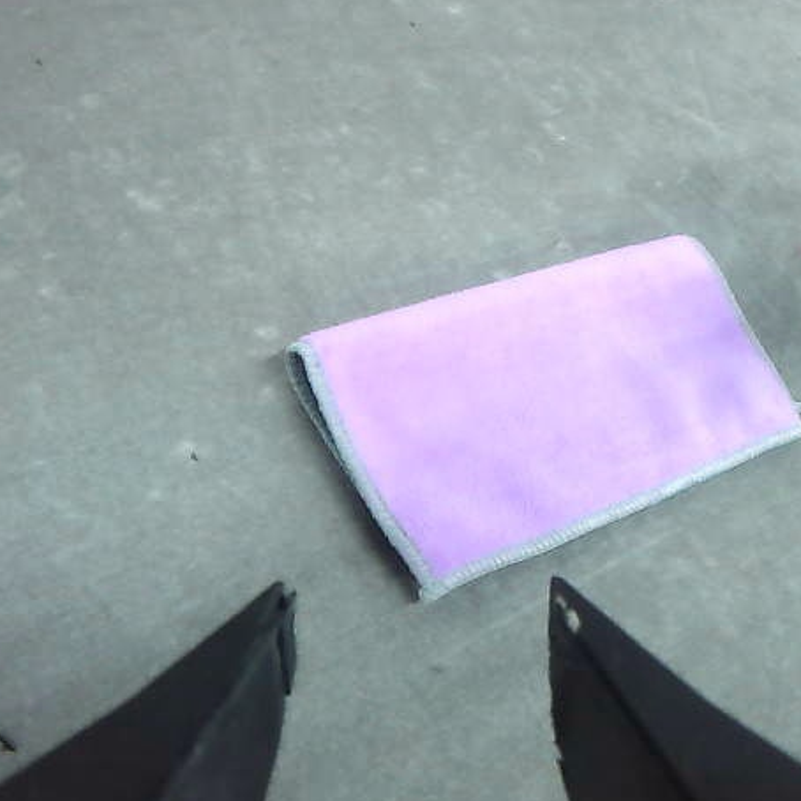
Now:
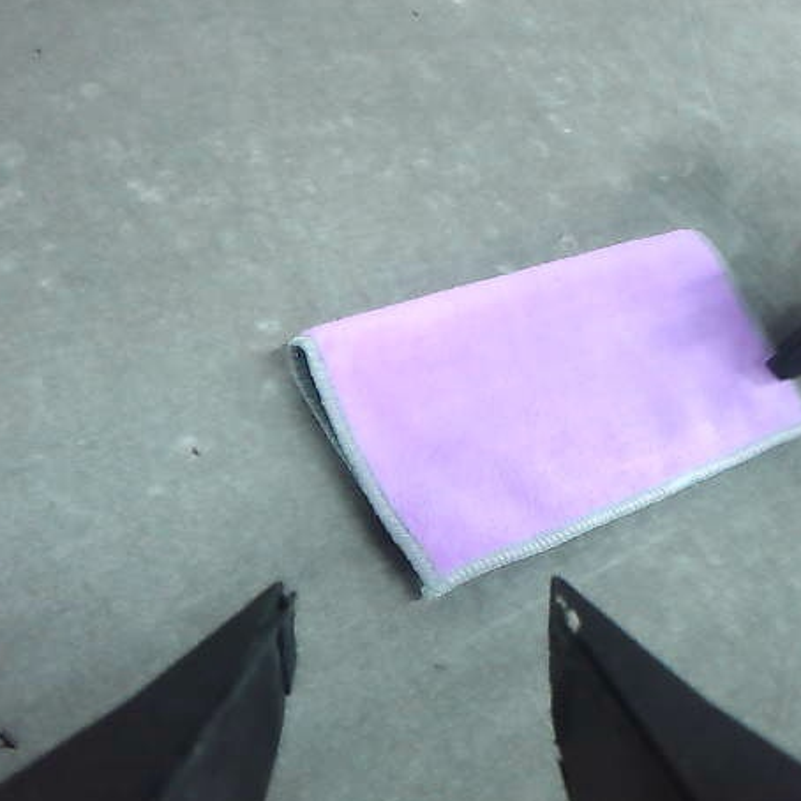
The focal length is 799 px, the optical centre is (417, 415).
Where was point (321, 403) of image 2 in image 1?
[319, 408]
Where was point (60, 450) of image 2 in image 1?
[60, 456]
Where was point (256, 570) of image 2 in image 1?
[254, 574]
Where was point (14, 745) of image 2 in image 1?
[15, 747]
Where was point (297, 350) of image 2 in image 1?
[294, 356]
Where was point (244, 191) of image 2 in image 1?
[242, 199]
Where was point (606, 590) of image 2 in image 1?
[603, 592]
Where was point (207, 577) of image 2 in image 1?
[205, 581]
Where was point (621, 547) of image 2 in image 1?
[618, 550]
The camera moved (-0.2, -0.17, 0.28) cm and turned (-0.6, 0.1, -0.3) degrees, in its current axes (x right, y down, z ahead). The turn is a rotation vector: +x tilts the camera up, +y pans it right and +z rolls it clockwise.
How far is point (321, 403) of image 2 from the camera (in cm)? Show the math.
Match in image 1: (319, 408)
Lens distortion: small
Without the rotation = (319, 408) rotated by (0.6, -0.1, 0.3) degrees = (318, 399)
Parallax in y = 399 - 403 = -4 px, too small to triangulate
Depth ~ 33.6 cm
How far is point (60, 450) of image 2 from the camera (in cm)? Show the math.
Match in image 1: (60, 456)
Lens distortion: small
Without the rotation = (60, 456) rotated by (0.6, -0.1, 0.3) degrees = (58, 446)
Parallax in y = 446 - 450 = -4 px, too small to triangulate
Depth ~ 30.0 cm
